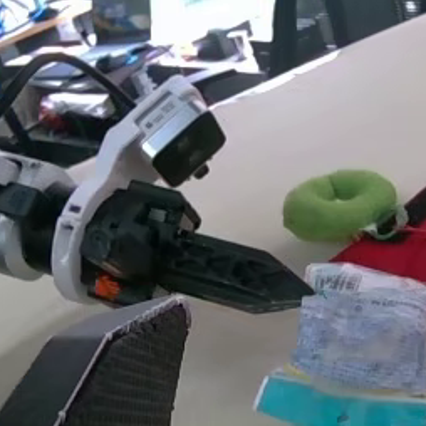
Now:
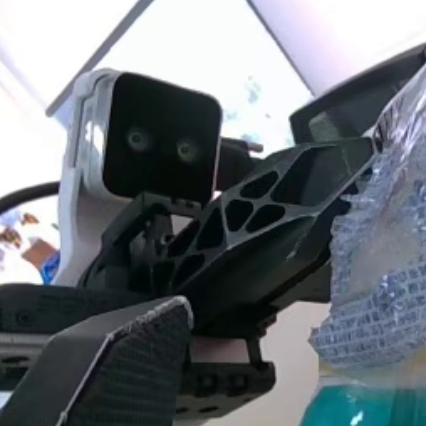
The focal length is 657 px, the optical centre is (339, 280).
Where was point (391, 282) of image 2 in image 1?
moved
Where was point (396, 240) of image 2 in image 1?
moved
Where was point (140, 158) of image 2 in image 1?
moved
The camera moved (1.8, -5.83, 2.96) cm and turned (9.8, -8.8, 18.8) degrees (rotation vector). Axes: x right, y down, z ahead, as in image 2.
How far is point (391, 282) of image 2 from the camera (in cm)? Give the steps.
Same point in image 1: it moved, so can't triangulate
Depth by eye ≈ 12.8 cm
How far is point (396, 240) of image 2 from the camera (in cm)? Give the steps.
Same point in image 1: it moved, so can't triangulate
Depth by eye ≈ 12.9 cm
